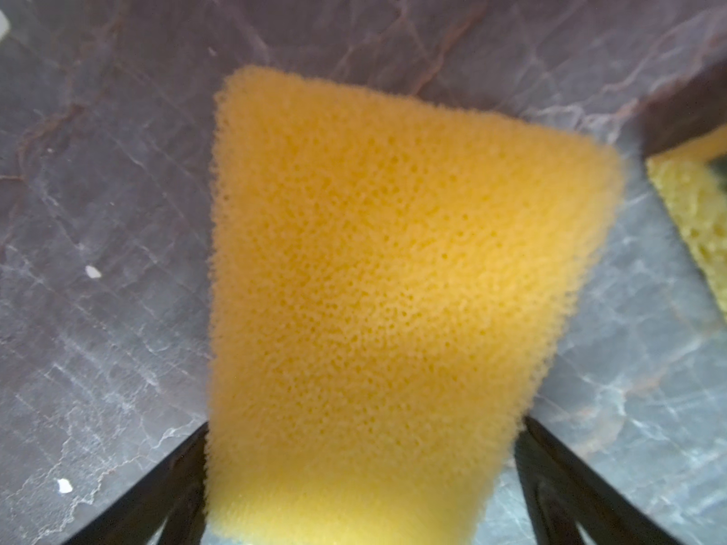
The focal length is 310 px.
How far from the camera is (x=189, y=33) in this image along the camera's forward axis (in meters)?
0.07

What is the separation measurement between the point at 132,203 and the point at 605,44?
123mm

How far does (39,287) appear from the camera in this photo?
0.10m

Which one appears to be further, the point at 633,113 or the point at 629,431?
the point at 629,431

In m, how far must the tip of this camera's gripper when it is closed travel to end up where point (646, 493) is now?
0.09

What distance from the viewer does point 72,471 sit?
129 mm

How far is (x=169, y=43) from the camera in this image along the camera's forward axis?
7.3 cm

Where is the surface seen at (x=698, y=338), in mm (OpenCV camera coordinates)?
(89, 16, 81)

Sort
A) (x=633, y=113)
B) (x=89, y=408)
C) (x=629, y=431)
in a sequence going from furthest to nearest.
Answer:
(x=89, y=408) > (x=629, y=431) > (x=633, y=113)

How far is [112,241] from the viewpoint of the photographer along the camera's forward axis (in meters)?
0.09

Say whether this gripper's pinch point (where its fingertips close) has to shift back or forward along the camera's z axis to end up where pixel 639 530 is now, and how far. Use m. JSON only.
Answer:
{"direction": "back", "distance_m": 0.038}

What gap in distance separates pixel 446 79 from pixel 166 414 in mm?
134

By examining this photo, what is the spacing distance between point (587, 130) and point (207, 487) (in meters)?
0.13

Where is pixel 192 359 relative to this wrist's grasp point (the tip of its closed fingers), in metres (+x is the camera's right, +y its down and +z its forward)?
(-0.056, -0.021, 0.008)

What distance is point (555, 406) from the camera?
3.64 inches

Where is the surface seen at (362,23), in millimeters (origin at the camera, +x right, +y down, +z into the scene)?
(0, -52, 68)

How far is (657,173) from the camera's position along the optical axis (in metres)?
0.07

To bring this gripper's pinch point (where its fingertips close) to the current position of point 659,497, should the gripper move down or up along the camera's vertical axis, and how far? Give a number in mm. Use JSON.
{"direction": "down", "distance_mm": 19}

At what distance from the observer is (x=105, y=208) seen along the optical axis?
0.09 meters

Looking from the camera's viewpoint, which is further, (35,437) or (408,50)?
(35,437)

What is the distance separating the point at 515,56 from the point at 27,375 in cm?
18.4

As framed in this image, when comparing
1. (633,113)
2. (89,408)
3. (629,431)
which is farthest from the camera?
(89,408)

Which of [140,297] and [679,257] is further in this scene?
[140,297]

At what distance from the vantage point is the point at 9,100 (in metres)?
0.08

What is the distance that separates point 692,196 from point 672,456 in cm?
7.8

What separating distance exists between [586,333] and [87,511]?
0.21 m

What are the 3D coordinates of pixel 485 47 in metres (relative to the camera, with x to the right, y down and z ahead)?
(0.027, -0.046, 0.066)
